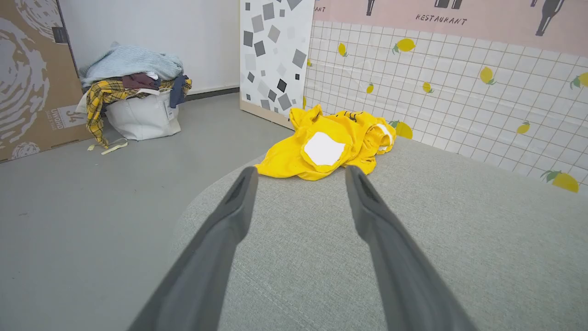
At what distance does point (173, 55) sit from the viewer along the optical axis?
1177 millimetres

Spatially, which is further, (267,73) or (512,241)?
(267,73)

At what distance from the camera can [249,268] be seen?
0.248 metres

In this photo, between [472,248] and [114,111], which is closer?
[472,248]

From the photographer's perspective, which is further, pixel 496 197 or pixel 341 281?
pixel 496 197

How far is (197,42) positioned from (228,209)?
182.7 centimetres

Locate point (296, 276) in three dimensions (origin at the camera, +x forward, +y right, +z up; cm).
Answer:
(23.8, 0.4, -12.8)

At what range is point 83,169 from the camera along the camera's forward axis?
3.072 ft

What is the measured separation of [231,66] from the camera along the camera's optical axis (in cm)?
185.7

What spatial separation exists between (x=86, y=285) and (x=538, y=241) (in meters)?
0.918

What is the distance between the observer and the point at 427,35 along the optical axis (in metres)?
0.846

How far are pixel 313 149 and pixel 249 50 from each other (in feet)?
4.063

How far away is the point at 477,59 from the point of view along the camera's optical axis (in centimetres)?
78.0

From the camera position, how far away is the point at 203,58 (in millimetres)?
1659

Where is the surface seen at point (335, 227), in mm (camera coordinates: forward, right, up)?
(284, 55, -90)

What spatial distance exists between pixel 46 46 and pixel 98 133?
389 mm

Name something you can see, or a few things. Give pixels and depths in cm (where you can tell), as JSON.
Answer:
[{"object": "garment", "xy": [328, 147], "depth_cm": 38.5}, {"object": "cardboard panel", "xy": [28, 78]}]

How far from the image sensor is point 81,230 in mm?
686
